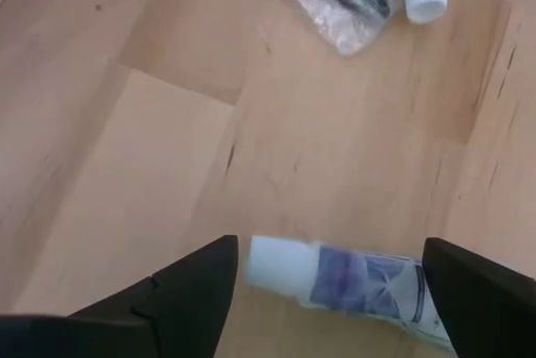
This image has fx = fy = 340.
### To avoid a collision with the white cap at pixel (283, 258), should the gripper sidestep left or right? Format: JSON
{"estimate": "right"}

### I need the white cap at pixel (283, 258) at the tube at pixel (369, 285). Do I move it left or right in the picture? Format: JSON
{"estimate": "right"}

